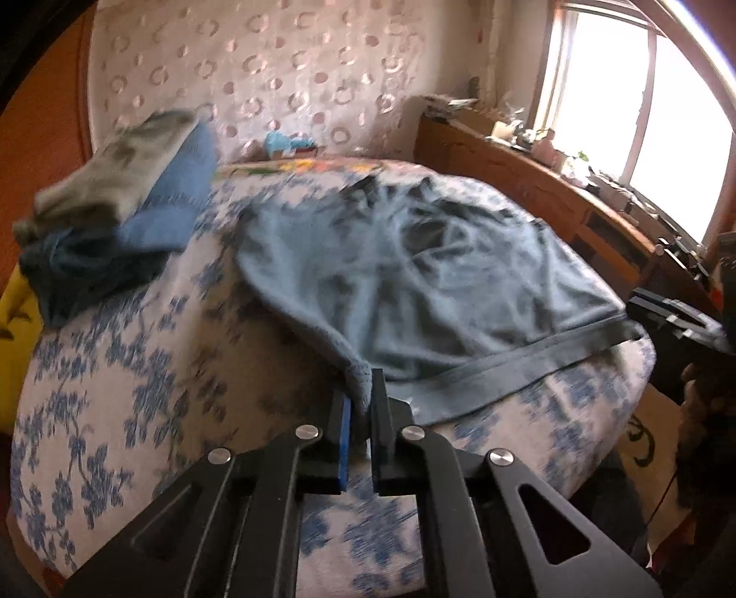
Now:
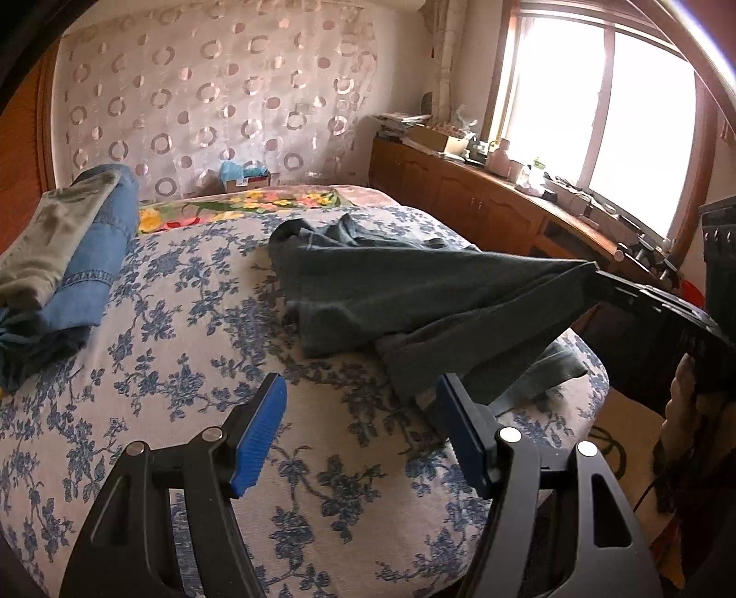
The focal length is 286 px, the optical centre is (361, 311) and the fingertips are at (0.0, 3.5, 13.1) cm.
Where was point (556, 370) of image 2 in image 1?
[618, 330]
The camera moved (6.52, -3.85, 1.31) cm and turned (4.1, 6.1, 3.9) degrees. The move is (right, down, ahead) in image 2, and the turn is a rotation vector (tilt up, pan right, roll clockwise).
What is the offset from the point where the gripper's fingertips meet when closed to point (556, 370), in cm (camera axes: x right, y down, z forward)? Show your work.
Same point in image 1: (618, 330)
Lens distortion: too large to triangulate
Estimated depth ≈ 21.5 cm
Right of the camera ≈ 18.1 cm
Down from the camera ≈ 5.4 cm
Offset = (right, down, depth) − fingertips = (18.1, 5.4, 21.5) − (0.0, 3.5, 13.1) = (18.1, 1.9, 8.4) cm
Between the fingers? no
